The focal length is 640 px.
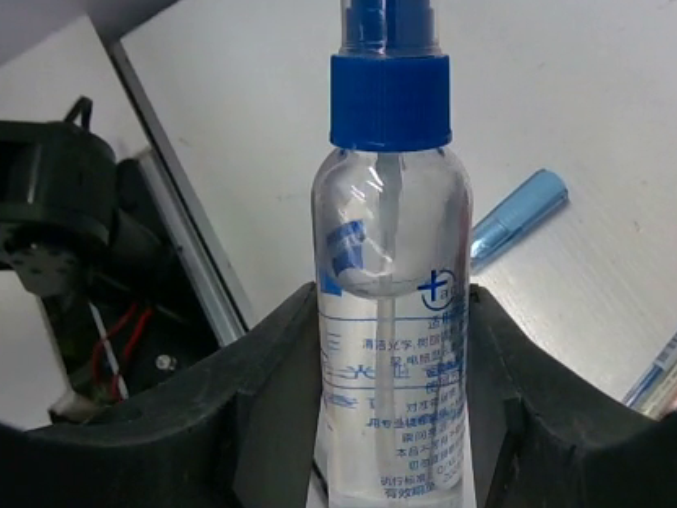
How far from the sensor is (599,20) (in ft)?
1.461

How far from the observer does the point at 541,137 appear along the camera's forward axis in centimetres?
42.5

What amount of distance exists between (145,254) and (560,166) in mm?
287

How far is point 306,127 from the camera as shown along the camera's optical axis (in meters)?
0.497

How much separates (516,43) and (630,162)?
132mm

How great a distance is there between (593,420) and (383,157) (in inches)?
2.35

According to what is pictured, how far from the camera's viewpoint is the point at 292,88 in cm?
51.8

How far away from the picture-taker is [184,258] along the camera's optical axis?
0.484 m

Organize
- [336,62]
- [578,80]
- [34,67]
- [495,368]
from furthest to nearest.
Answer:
1. [34,67]
2. [578,80]
3. [336,62]
4. [495,368]

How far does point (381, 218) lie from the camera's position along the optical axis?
11.5 cm

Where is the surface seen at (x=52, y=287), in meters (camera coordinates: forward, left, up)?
(0.410, 0.171, -0.020)

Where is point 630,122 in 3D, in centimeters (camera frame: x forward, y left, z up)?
(40.6, -19.7, 8.8)

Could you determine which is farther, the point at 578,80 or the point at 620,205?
the point at 578,80

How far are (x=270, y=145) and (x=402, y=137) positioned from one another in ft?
1.314

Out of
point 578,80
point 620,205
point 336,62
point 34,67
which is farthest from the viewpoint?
point 34,67

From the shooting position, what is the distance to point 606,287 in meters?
0.372

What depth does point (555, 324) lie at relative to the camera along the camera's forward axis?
374 mm

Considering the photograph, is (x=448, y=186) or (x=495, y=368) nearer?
(x=495, y=368)

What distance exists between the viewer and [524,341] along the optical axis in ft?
0.342

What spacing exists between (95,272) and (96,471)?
1.293 feet

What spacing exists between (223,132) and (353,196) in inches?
16.85

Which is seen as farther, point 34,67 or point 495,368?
point 34,67

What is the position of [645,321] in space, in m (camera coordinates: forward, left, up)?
(0.356, -0.179, -0.040)
